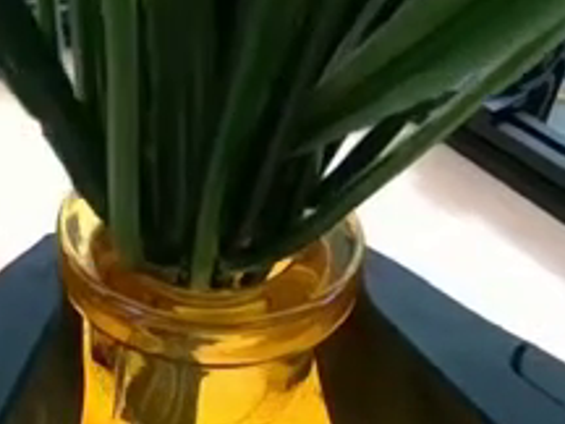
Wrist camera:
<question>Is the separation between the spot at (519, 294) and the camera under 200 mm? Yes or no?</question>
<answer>No.</answer>
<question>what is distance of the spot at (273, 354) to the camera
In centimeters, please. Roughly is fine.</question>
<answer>Approx. 9 cm.</answer>
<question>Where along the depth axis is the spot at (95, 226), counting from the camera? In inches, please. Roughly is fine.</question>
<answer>Approx. 3 in.</answer>
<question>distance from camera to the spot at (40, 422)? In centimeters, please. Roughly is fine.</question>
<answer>Approx. 7 cm.</answer>
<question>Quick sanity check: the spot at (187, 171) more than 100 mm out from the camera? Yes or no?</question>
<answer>No.</answer>
